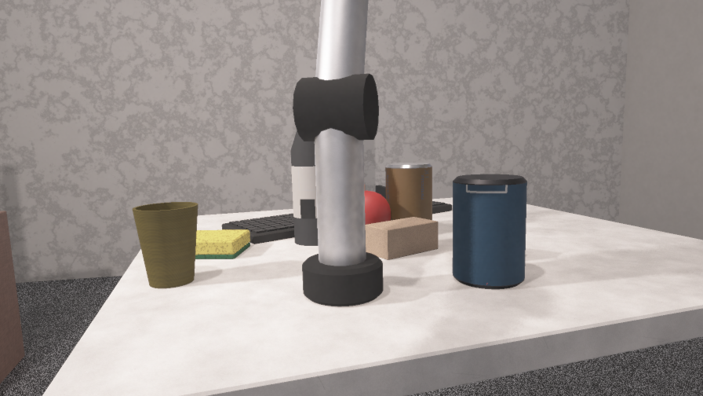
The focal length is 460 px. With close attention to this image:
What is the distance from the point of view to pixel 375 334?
1.186ft

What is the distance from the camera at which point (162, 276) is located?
19.07 inches

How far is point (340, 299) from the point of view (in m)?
0.42

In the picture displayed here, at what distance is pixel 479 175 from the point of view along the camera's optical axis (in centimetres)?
49.2

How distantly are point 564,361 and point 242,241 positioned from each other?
42.3cm

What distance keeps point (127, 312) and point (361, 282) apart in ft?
0.71

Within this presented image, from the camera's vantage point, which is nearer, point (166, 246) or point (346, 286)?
point (346, 286)

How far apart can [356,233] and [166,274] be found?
21.3cm

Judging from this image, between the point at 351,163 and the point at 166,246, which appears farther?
the point at 166,246

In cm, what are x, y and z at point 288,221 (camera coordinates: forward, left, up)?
(77.1, 10.7, -3.9)

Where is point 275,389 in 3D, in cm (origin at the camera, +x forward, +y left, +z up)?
(29.7, 4.9, -12.4)

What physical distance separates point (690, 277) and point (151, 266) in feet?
1.86

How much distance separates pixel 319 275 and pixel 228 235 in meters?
0.25

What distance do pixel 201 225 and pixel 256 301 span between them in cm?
44.3

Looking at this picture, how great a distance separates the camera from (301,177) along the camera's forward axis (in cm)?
65.1

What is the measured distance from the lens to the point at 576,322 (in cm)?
37.4

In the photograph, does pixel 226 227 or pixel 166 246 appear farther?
pixel 226 227

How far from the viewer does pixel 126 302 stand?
45.0 cm

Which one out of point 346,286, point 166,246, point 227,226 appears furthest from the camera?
point 227,226

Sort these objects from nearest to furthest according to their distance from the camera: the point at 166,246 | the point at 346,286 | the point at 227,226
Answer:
the point at 346,286, the point at 166,246, the point at 227,226

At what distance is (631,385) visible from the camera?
73.42 inches

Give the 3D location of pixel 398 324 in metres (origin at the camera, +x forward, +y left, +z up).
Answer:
(0.380, -0.039, -0.105)

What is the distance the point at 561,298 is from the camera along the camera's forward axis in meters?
0.43
